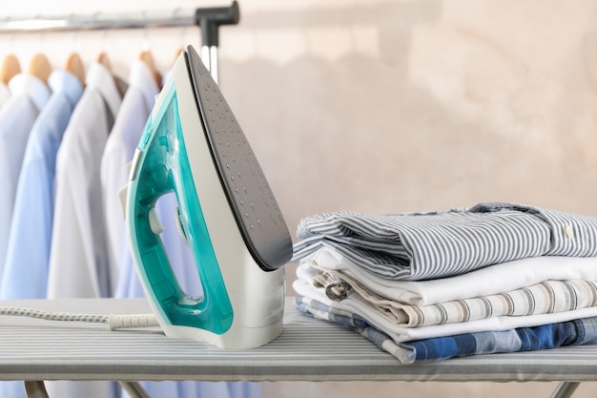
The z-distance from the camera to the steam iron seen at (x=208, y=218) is 1.087 m.
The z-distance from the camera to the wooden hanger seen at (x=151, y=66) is 1.743 m.
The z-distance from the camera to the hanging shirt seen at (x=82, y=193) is 1.560 m.
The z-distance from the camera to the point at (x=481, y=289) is 1.095 m.
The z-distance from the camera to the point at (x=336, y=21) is 1.808 m.
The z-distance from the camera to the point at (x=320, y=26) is 1.812 m.
